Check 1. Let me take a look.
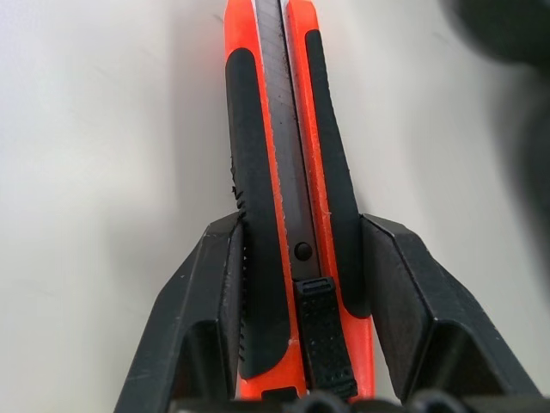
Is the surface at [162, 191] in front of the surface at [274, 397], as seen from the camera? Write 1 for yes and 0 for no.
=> 0
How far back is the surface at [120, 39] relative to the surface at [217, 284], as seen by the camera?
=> 4.2 cm
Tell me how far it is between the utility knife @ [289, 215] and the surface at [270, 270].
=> 1.7 cm
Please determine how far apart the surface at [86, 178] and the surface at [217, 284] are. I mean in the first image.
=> 5.9 cm
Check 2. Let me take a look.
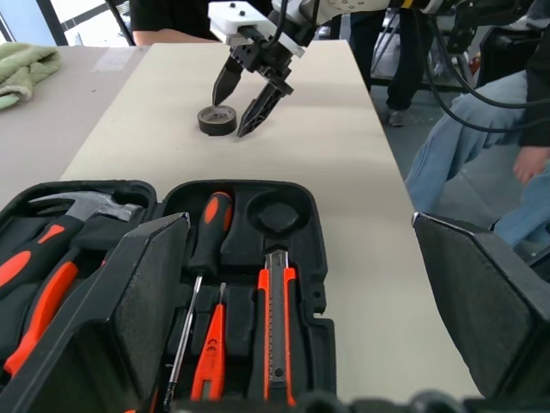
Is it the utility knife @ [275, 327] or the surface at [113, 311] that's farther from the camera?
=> The utility knife @ [275, 327]
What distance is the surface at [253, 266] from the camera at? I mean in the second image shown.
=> 27.1 cm
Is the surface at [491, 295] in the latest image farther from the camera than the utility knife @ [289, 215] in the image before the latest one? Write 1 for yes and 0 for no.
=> 0
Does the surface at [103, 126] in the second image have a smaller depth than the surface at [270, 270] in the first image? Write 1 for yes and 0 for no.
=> 0
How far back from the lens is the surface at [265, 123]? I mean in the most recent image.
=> 45.5 cm
